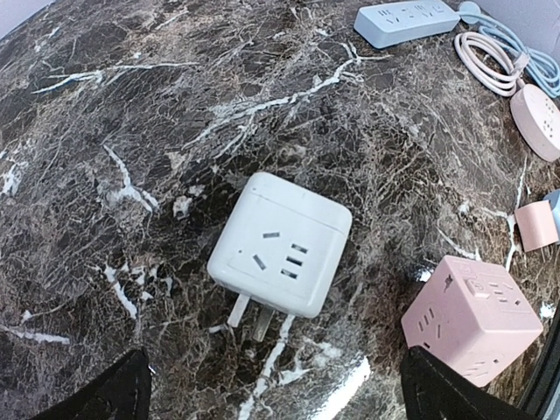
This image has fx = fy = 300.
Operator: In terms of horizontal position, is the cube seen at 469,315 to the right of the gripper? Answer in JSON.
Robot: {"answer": true}
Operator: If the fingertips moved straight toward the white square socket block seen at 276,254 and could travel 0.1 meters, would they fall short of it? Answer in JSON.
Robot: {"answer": false}
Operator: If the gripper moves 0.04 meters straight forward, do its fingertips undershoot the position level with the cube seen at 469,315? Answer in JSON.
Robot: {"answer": false}
